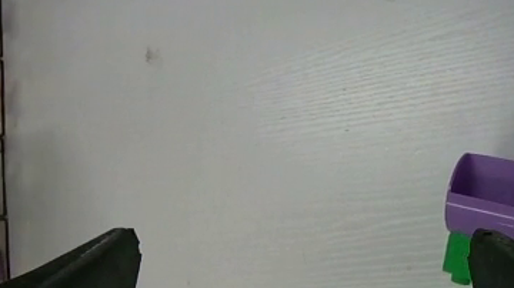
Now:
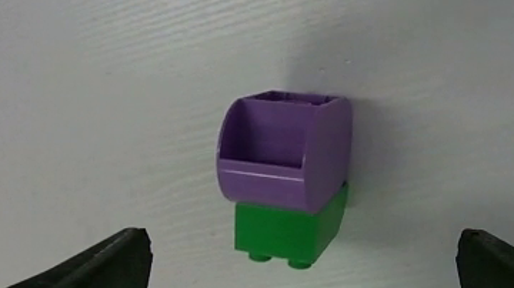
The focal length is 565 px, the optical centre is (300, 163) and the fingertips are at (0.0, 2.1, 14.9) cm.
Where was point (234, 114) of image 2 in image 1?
[463, 163]
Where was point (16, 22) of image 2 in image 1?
[281, 85]
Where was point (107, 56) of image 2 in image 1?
[350, 117]
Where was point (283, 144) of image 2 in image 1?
[499, 191]
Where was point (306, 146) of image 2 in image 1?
out of view
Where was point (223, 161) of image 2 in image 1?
[452, 195]
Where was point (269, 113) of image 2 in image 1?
[490, 166]
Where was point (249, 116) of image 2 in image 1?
[474, 166]
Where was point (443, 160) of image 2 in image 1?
out of view
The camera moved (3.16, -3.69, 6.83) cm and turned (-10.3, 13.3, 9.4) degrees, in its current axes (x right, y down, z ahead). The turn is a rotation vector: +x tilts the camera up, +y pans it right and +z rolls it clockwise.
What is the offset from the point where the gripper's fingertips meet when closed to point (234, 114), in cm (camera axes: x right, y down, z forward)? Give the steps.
In image 1: (463, 163)
Lens distortion: small
With the camera's turn undone = (463, 163) rotated by (10.3, -13.3, -9.4) degrees = (319, 47)
Disparity in x = 319 - 234 = 85 px
Pixels from centre = 319 - 300 = 19 px
Depth = (focal length * move right - pixels from centre * move ahead) / disparity = (565 * 3.16 - 19 * 6.83) / 85 = (1785.4 - 129.77) / 85 = 1655.63 / 85 = 19.5 cm
Right of the camera = (x - centre x) * depth / focal length = (234 - 300) * 19.5 / 565 = -2.3 cm
Down from the camera = (y - centre y) * depth / focal length = (114 - 163) * 19.5 / 565 = -1.7 cm
From the fingertips = (right, down, depth) - fingertips = (-2.3, -1.7, 19.5) - (0.0, 2.1, 14.9) = (-2.3, -3.8, 4.6) cm
Would closing now pinch that exact spot? no
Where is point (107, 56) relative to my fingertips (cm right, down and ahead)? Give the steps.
In image 1: (350, 117)
Lens distortion: small
With the camera's turn undone = (350, 117) rotated by (10.3, -13.3, -9.4) degrees = (201, 14)
Disparity in x = 201 - 107 = 94 px
Pixels from centre = 201 - 300 = -99 px
Depth = (focal length * move right - pixels from centre * move ahead) / disparity = (565 * 3.16 - (-99) * 6.83) / 94 = (1785.4 - (-676.17)) / 94 = 2461.57 / 94 = 26.2 cm
Right of the camera = (x - centre x) * depth / focal length = (107 - 300) * 26.2 / 565 = -8.9 cm
Down from the camera = (y - centre y) * depth / focal length = (56 - 163) * 26.2 / 565 = -5.0 cm
From the fingertips = (right, down, depth) - fingertips = (-8.9, -5.0, 26.2) - (0.0, 2.1, 14.9) = (-8.9, -7.1, 11.3) cm
Would closing now pinch that exact spot? no
